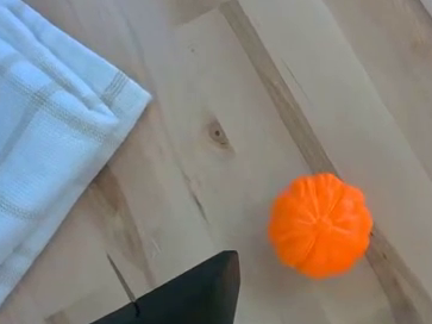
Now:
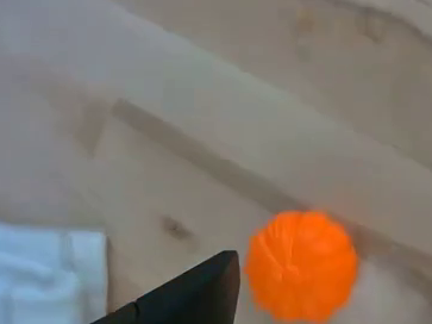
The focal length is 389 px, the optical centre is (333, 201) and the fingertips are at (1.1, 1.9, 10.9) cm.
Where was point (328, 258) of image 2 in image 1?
[353, 231]
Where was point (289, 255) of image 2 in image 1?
[329, 210]
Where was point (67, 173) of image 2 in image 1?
[145, 26]
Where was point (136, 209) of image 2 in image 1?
[192, 96]
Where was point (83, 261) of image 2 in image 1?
[122, 108]
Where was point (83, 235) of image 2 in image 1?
[136, 87]
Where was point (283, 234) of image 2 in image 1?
[331, 191]
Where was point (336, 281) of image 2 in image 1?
[350, 251]
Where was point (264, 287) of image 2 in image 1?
[292, 223]
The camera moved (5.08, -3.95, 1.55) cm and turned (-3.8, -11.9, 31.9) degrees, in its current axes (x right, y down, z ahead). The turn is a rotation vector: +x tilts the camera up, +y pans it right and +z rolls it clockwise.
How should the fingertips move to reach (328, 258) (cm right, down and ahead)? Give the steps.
In image 1: (353, 231)
Lens distortion: small
Without the rotation = (353, 231) rotated by (3.8, 11.9, -31.9) degrees = (438, 169)
Shift in x = 438 - 328 = 110 px
Pixels from centre = 438 - 333 = 105 px
Depth = (focal length * move right - pixels from centre * move ahead) / shift = (389 * 5.08 - 105 * 1.55) / 110 = (1976.12 - 162.75) / 110 = 1813.37 / 110 = 16.5 cm
Right of the camera = (x - centre x) * depth / focal length = (328 - 333) * 16.5 / 389 = -0.2 cm
Down from the camera = (y - centre y) * depth / focal length = (258 - 201) * 16.5 / 389 = 2.4 cm
From the fingertips = (right, down, depth) - fingertips = (-0.2, 2.4, 16.5) - (1.1, 1.9, 10.9) = (-1.3, 0.5, 5.6) cm
Between the fingers? no
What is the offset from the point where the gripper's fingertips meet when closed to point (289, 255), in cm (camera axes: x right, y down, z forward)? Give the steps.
In image 1: (329, 210)
Lens distortion: small
Without the rotation = (329, 210) rotated by (3.8, 11.9, -31.9) degrees = (405, 164)
Shift in x = 405 - 289 = 116 px
Pixels from centre = 405 - 333 = 72 px
Depth = (focal length * move right - pixels from centre * move ahead) / shift = (389 * 5.08 - 72 * 1.55) / 116 = (1976.12 - 111.6) / 116 = 1864.52 / 116 = 16.1 cm
Right of the camera = (x - centre x) * depth / focal length = (289 - 333) * 16.1 / 389 = -1.8 cm
Down from the camera = (y - centre y) * depth / focal length = (255 - 201) * 16.1 / 389 = 2.2 cm
From the fingertips = (right, down, depth) - fingertips = (-1.8, 2.2, 16.1) - (1.1, 1.9, 10.9) = (-2.9, 0.3, 5.2) cm
Between the fingers? no
